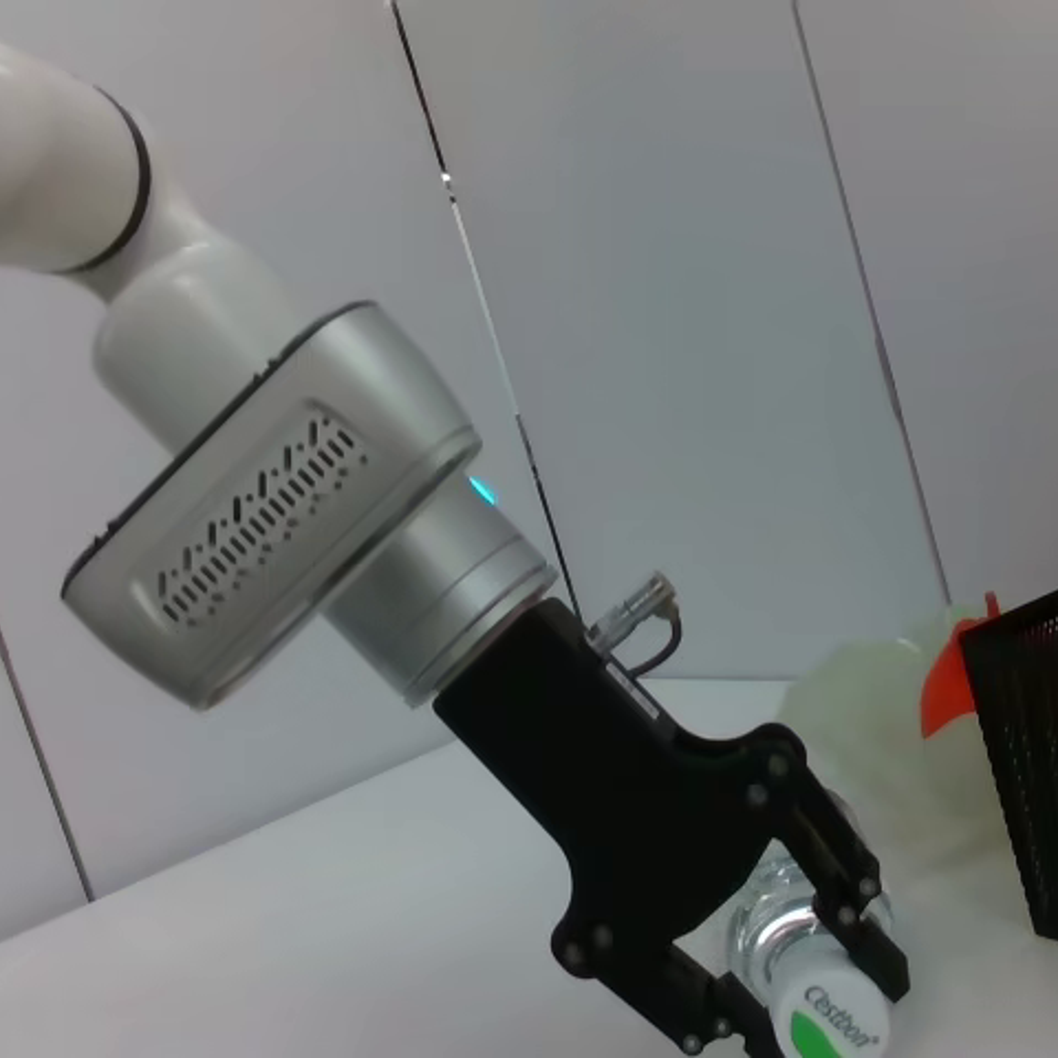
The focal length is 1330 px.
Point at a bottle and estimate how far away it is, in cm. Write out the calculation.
Position in the image: (836, 1021)
Endpoints: (757, 996), (838, 942)
Apparent span = √((838 - 757)² + (996 - 942)²) = 97 px
True span ≈ 2.8 cm
Depth = focal length × true span / apparent span = 1330 × 2.8 / 97 = 38.4 cm
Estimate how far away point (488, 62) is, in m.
0.966
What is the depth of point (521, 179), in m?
0.980
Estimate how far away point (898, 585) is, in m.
0.812
